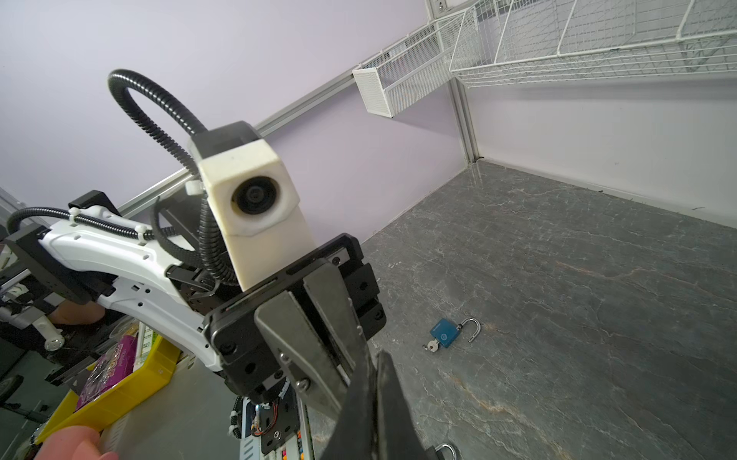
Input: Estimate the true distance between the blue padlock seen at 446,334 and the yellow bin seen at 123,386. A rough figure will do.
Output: 78 centimeters
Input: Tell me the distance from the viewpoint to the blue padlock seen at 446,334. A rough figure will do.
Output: 45 centimeters
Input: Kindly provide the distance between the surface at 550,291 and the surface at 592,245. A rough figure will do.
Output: 12 centimeters
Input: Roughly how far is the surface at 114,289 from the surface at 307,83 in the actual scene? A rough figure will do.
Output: 52 centimeters
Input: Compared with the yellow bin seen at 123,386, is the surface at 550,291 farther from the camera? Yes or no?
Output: No
